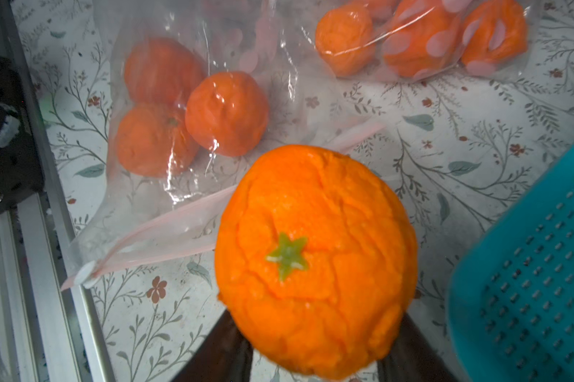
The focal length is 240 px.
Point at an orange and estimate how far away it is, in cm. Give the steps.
Pixel: (317, 248)
Edge pixels: (222, 215), (407, 307)
Apparent span = sqrt((407 - 222)^2 + (307 - 215)^2) = 207 px
Physical span: about 5.7 cm
Distance = focal length * physical span / apparent span = 240 * 5.7 / 207 = 6.6 cm
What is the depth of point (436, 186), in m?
0.238
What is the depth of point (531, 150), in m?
0.247
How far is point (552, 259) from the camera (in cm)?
20.1
